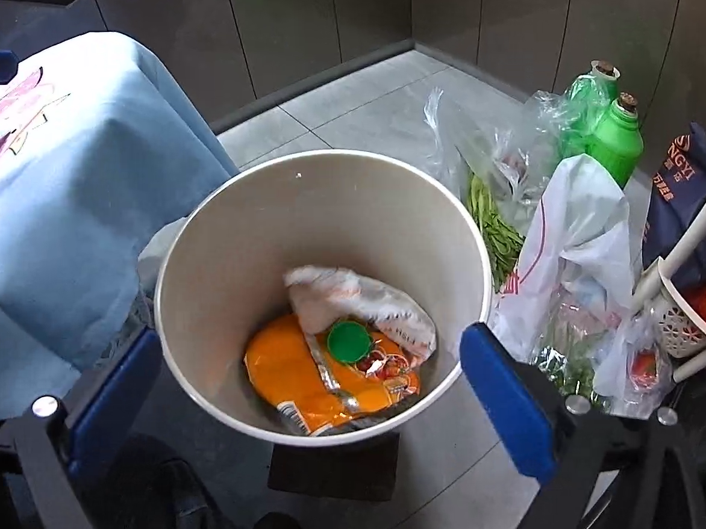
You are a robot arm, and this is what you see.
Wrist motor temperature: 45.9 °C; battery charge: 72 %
<question>What's the z-distance of the white trash bucket at (x=203, y=243) from the camera? Report lengths in cm. Answer in JSON.</question>
<answer>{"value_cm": 24.9}</answer>
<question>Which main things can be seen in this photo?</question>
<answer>There is a round bin with rubbish inside, a cloth, plastic bags, bottles and a tiled floor.</answer>
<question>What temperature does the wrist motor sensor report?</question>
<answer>The wrist motor temperature is 45.9 °C.</answer>
<question>narrower than 2 cm, the green lid at (x=349, y=341)? Answer in JSON.</question>
<answer>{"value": false}</answer>
<question>How far away does the light blue cartoon cloth at (x=29, y=212) sit from the point where this was shot? Report lengths in cm. Answer in JSON.</question>
<answer>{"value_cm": 12.9}</answer>
<question>The white snack wrapper at (x=371, y=298) — depth? Report lengths in cm. Answer in JSON.</question>
<answer>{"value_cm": 29.7}</answer>
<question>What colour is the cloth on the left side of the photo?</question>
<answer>Light blue</answer>
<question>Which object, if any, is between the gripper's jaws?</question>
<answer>The white bin</answer>
